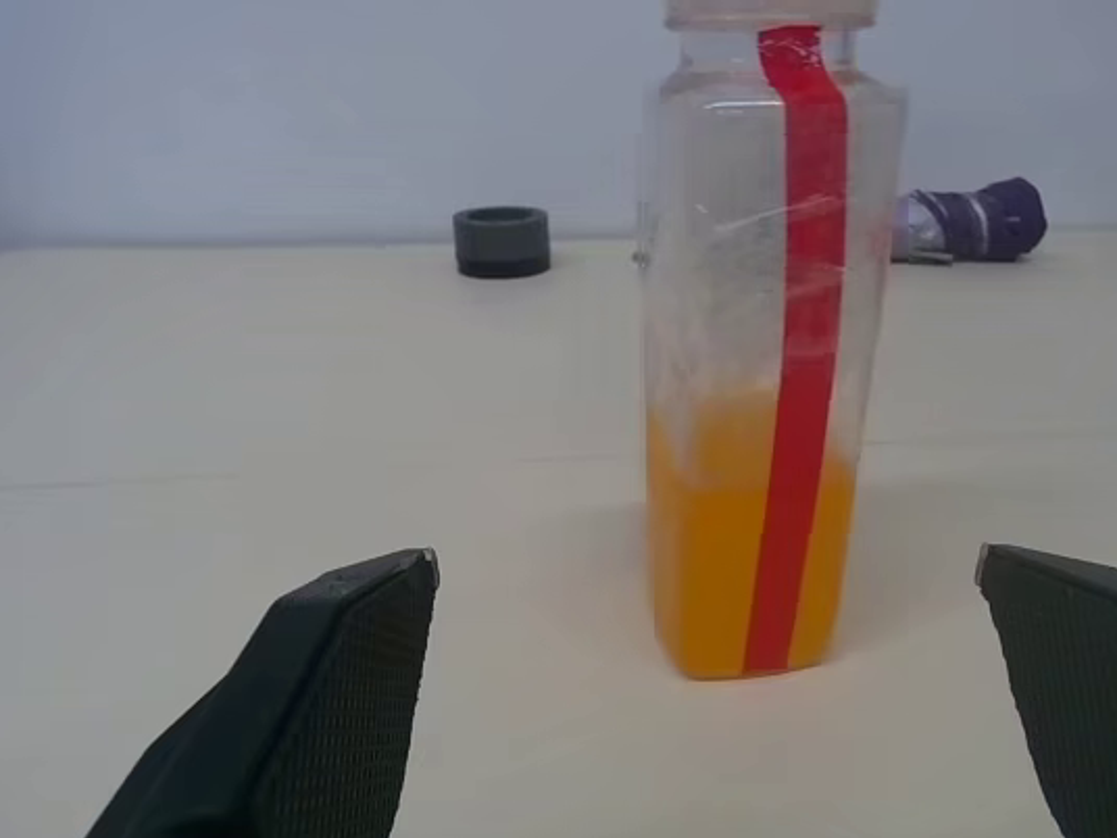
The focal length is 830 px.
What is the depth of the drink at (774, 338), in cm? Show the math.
Real size ~ 5.0 cm
Endpoints: (644, 327), (875, 348)
Size in pixels = sqrt((875 - 644)**2 + (348 - 327)**2) = 232 px
Depth = focal length * real size / size in pixels = 830 * 5.0 / 232 = 17.9 cm
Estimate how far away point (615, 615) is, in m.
0.229
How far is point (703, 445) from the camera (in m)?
0.177
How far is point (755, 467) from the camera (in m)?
0.179
